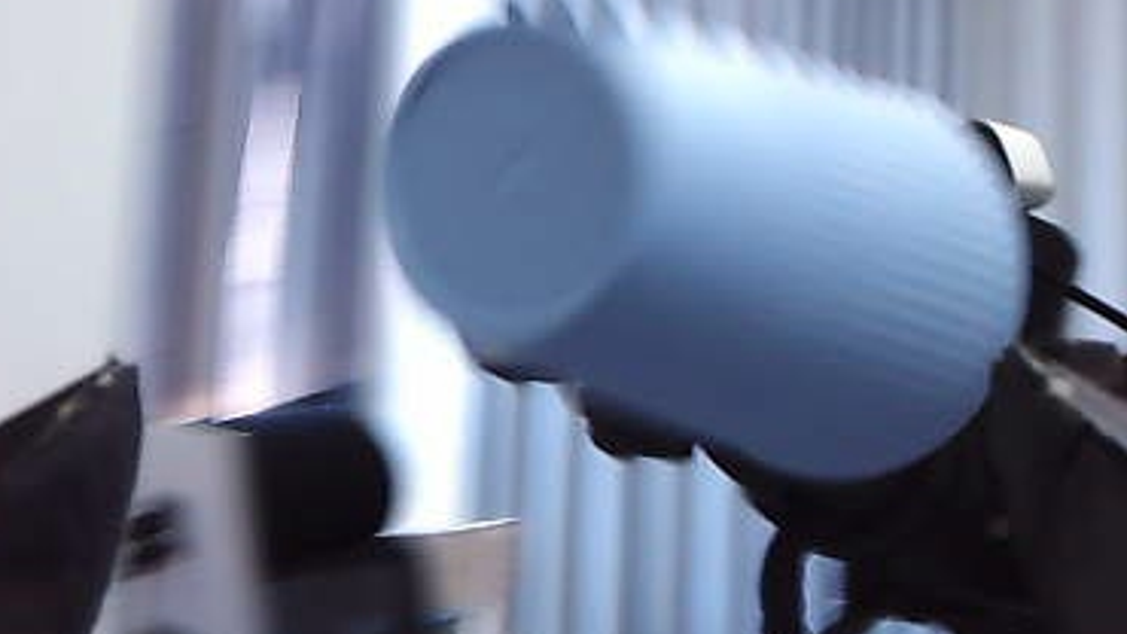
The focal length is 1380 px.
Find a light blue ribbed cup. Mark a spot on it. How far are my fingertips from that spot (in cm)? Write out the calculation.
Where the fingertips would meet: at (567, 400), depth ~ 13.3 cm
Light blue ribbed cup: at (689, 227), depth ~ 22.6 cm
Forward = object depth - fingertip depth = 22.6 - 13.3 = 9.3 cm
Right of the fingertips ~ 2.0 cm
Down from the fingertips ~ -1.0 cm
Distance = sqrt(forward**2 + right**2 + down**2) = sqrt(9.3**2 + 2.0**2 + (-1.0)**2) = 9.6 cm
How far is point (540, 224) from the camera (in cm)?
23.2
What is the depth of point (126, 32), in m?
1.60
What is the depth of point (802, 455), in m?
0.26
